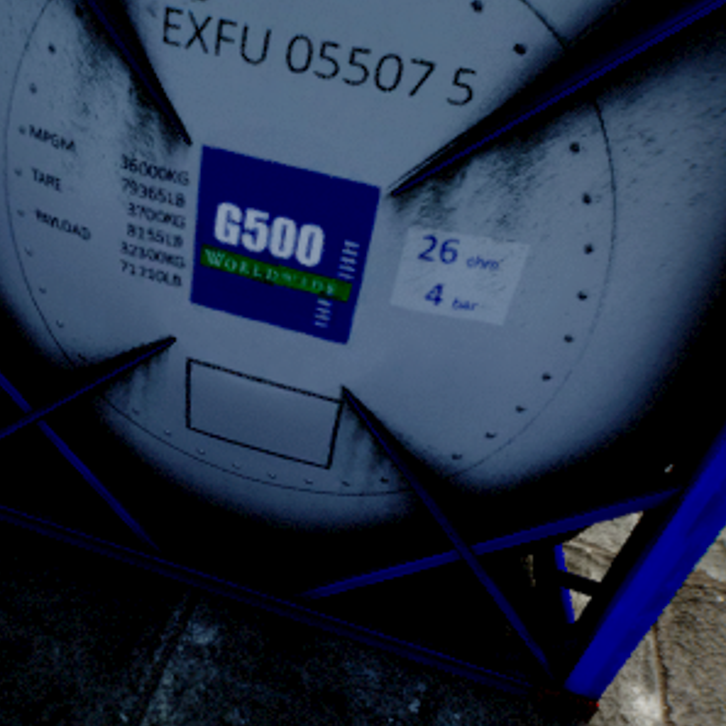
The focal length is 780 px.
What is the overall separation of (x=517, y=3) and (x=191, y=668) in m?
2.39

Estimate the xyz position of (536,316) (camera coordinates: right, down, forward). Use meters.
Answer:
(0.47, -0.13, 2.25)

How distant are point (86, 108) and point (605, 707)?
2837 millimetres

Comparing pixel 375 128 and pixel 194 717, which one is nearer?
pixel 375 128

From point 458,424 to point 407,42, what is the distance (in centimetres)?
113

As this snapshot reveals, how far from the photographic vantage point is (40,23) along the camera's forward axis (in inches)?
82.3

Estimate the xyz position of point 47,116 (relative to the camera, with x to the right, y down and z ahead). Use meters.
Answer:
(-0.92, -0.72, 2.19)

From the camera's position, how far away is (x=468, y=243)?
2.13 metres

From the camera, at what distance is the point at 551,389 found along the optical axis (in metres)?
2.41

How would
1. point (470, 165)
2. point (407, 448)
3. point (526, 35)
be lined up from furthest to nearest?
point (407, 448)
point (470, 165)
point (526, 35)

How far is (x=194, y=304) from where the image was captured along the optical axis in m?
2.37

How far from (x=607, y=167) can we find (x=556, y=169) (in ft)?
0.41

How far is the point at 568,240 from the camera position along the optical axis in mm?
2133

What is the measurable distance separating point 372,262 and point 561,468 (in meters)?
0.98

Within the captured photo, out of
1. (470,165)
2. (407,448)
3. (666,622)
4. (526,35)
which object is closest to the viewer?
(526,35)

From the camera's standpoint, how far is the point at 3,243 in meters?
2.52

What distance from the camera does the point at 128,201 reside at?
2.23 m

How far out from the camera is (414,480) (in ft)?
8.52

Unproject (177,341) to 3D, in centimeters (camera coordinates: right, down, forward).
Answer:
(-61, -7, 246)

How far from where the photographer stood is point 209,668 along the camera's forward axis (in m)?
2.84

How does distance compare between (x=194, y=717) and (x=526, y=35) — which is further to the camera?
(x=194, y=717)

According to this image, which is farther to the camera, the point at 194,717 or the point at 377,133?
the point at 194,717

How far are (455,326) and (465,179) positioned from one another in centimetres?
42
